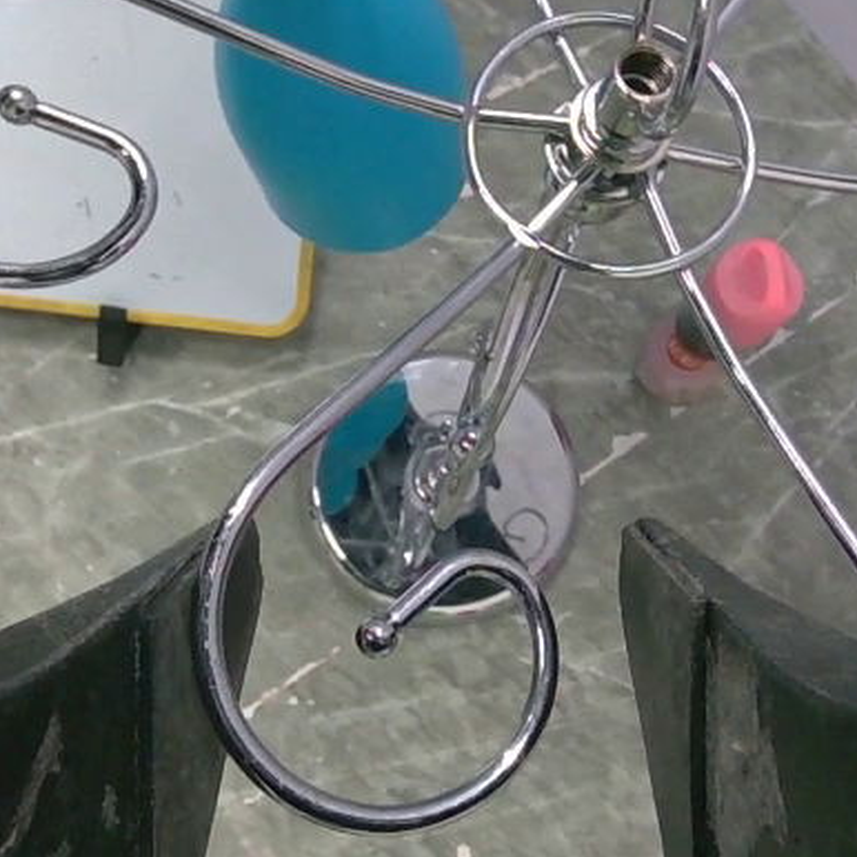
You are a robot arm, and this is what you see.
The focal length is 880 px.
Distance from the claw tips to the small pink bottle is estimated at 0.276 m.
